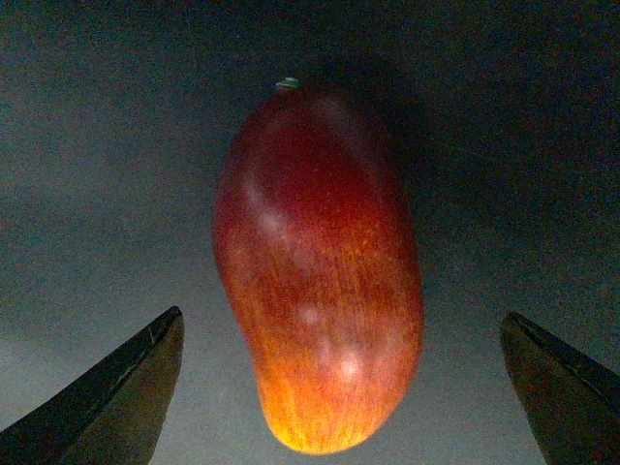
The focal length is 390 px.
further back: the spot at pixel <121, 369> or the mango at <315, 272>	mango at <315, 272>
line length the spot at pixel <325, 134> to the spot at pixel <547, 248> (mm)	105
distance from camera to the spot at pixel <67, 57> (mm)	155
lens-to-spot at pixel <547, 248> distance (mm)	149
the spot at pixel <325, 134> depth (mm)	103
